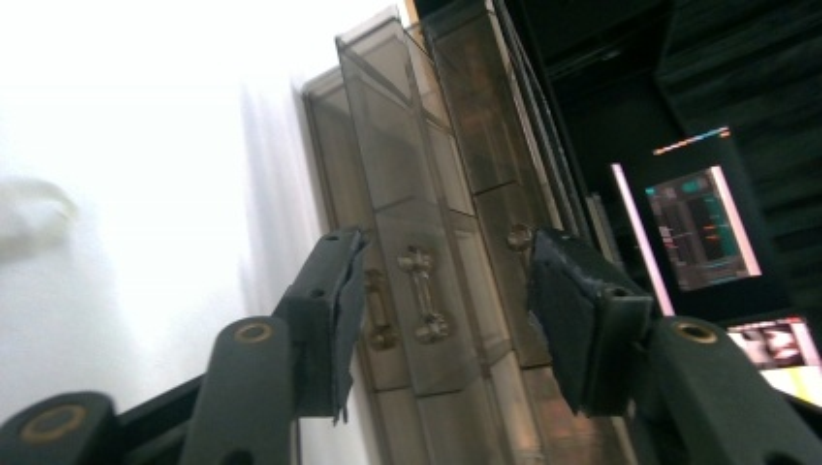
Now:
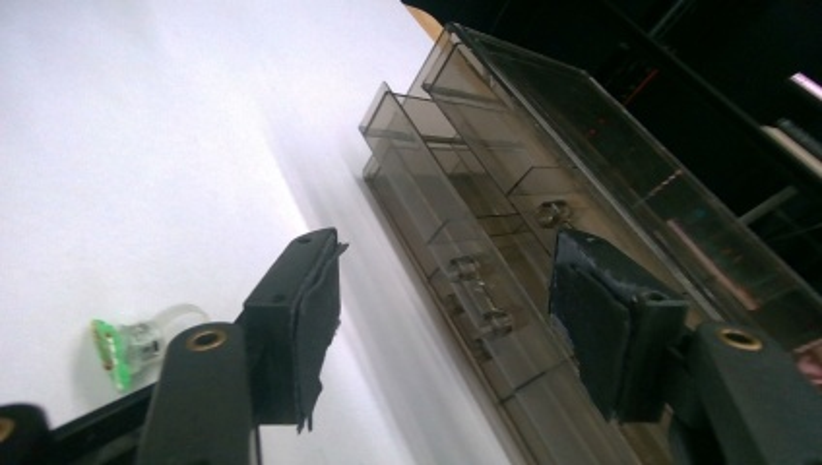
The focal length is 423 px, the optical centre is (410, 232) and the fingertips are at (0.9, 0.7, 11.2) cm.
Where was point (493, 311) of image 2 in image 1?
[435, 316]
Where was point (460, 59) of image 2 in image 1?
[485, 28]
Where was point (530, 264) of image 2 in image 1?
[465, 270]
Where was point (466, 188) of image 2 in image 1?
[429, 167]
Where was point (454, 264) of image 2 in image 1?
[411, 251]
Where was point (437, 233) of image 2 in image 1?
[393, 205]
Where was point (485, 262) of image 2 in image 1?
[435, 256]
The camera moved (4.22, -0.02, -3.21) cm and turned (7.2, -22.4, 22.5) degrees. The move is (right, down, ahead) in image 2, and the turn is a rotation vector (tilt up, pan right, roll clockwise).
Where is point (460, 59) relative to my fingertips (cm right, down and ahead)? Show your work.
Match in image 1: (485, 28)
Lens distortion: small
Corrected for the turn = (485, 28) rotated by (-7.2, 22.4, -22.5) degrees = (578, 23)
Shift in x = 578 - 460 = 118 px
Pixels from centre = 578 - 410 = 168 px
Depth = (focal length * move right - pixels from centre * move ahead) / shift = (423 * 4.22 - 168 * (-3.21)) / 118 = (1785.06 - (-539.28)) / 118 = 2324.34 / 118 = 19.7 cm
Right of the camera = (x - centre x) * depth / focal length = (460 - 410) * 19.7 / 423 = 2.3 cm
Down from the camera = (y - centre y) * depth / focal length = (59 - 232) * 19.7 / 423 = -8.1 cm
Offset = (right, down, depth) - fingertips = (2.3, -8.1, 19.7) - (0.9, 0.7, 11.2) = (1.4, -8.8, 8.5) cm
Would closing now pinch that exact spot? no
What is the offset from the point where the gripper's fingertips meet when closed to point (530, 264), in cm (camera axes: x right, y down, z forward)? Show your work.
Match in image 1: (465, 270)
Lens distortion: small
Corrected for the turn = (465, 270) rotated by (-7.2, 22.4, -22.5) degrees = (675, 269)
Shift in x = 675 - 530 = 145 px
Pixels from centre = 675 - 410 = 265 px
Depth = (focal length * move right - pixels from centre * move ahead) / shift = (423 * 4.22 - 265 * (-3.21)) / 145 = (1785.06 - (-850.65)) / 145 = 2635.71 / 145 = 18.2 cm
Right of the camera = (x - centre x) * depth / focal length = (530 - 410) * 18.2 / 423 = 5.2 cm
Down from the camera = (y - centre y) * depth / focal length = (264 - 232) * 18.2 / 423 = 1.4 cm
Offset = (right, down, depth) - fingertips = (5.2, 1.4, 18.2) - (0.9, 0.7, 11.2) = (4.3, 0.7, 7.0) cm
Would closing now pinch that exact spot? no
